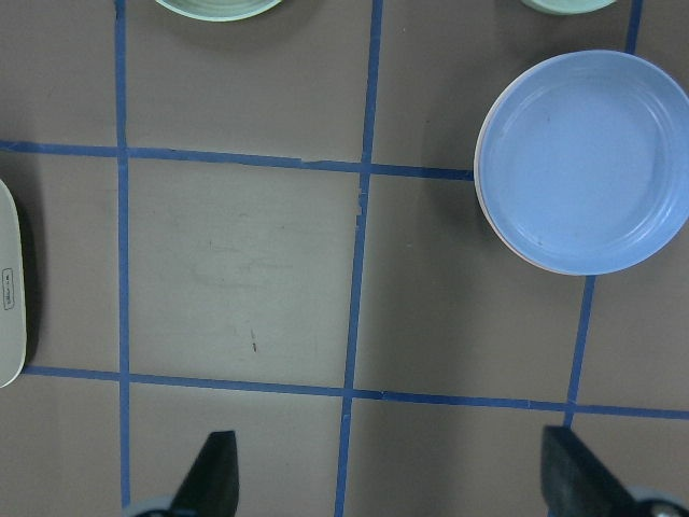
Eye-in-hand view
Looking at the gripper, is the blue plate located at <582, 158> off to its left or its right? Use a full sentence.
Relative to the gripper, the blue plate located at <582, 158> is on the right.
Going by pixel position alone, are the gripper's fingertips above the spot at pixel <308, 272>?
No.
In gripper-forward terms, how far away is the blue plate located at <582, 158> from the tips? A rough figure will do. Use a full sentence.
Measured along the approach axis, the fingertips are short of the blue plate located at <582, 158> by 0.34 m.
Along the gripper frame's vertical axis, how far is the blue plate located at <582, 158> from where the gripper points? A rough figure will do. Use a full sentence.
In gripper coordinates, the vertical delta from the gripper's pointing axis to the blue plate located at <582, 158> is 0.12 m up.
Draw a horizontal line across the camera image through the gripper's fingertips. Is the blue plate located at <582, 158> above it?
Yes.
